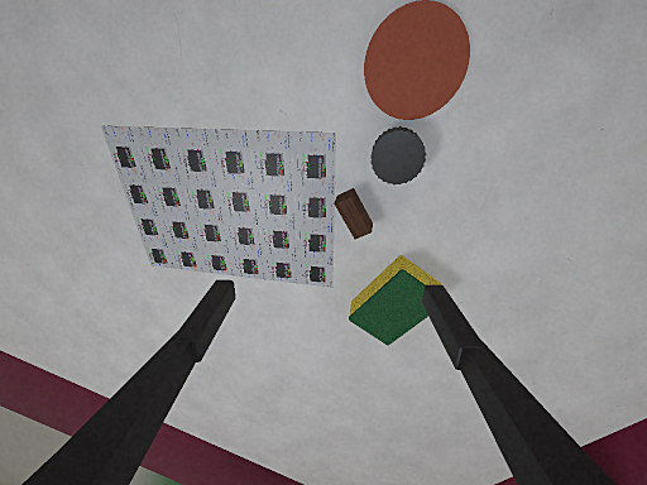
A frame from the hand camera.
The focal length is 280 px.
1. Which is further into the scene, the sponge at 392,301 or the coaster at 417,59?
sponge
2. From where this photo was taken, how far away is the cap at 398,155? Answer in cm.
28
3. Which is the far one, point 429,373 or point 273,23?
point 429,373
